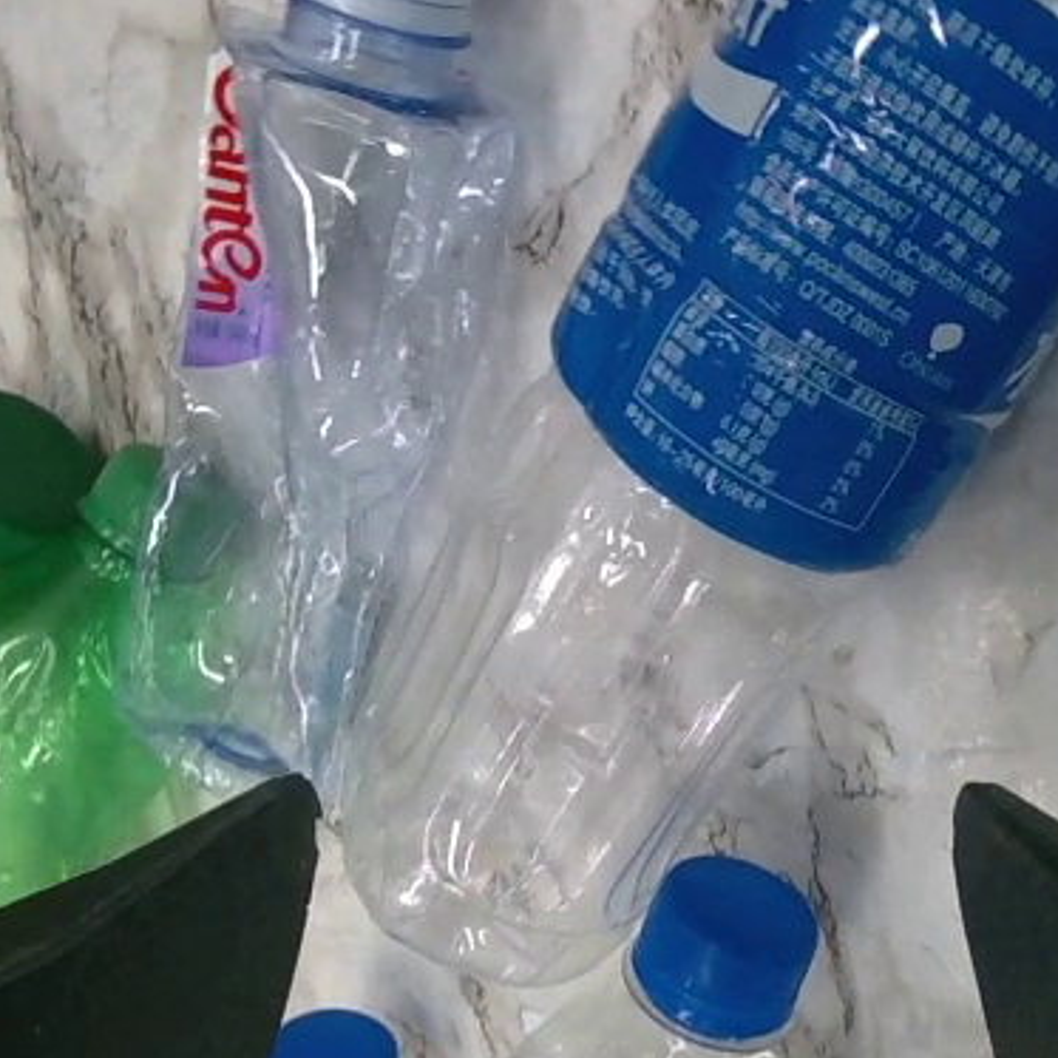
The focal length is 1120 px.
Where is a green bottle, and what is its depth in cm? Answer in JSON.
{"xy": [9, 784], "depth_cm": 25.7}
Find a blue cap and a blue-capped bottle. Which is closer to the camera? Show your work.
Blue cap: pixel (721, 954), depth ≈ 18.5 cm
Blue-capped bottle: pixel (835, 273), depth ≈ 13.0 cm
Compare the depths: 13.0 < 18.5
Answer: blue-capped bottle
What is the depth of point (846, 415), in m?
0.14
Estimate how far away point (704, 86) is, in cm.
13.6
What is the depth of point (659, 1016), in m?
0.19
